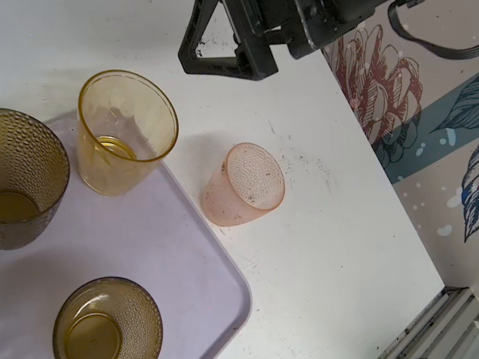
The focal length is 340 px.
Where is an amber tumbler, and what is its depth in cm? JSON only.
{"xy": [123, 95], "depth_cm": 31.2}
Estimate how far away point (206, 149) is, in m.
0.43
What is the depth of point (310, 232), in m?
0.47
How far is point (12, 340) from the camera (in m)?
0.27
